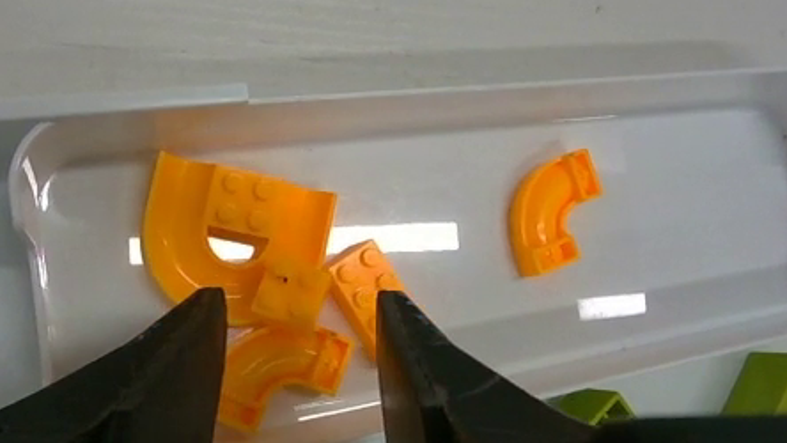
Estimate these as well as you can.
### How much reach is still needed along the approach axis to get level with the white tray located at [716, 250]? Report lengths in centimeters.
6.2 cm

### Is the white tray located at [716, 250] to the gripper's left or to its right?
right

